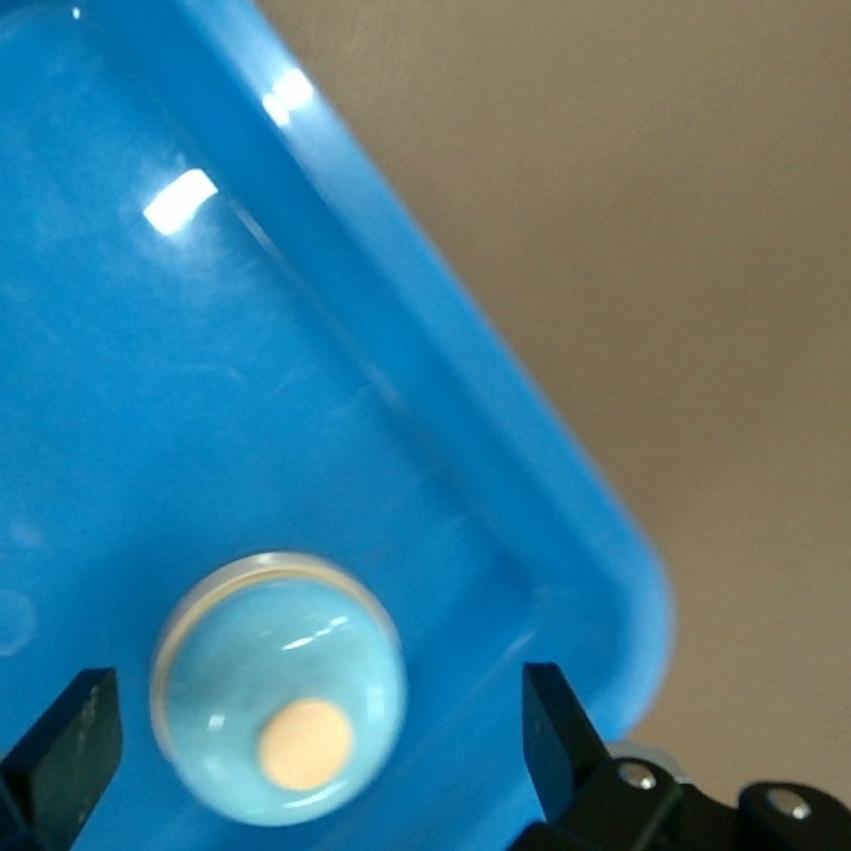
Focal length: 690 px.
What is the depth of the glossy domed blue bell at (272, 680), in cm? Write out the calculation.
Physical size ≈ 6.6 cm
Edges: (203, 580), (353, 796)
Size in the image = √((353 - 203)² + (796 - 580)²) = 263 px
Distance = focal length · physical size / size in the image = 690 · 6.6 / 263 = 17.3 cm
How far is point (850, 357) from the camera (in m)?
0.246
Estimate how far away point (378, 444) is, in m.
0.194
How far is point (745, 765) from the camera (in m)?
0.244
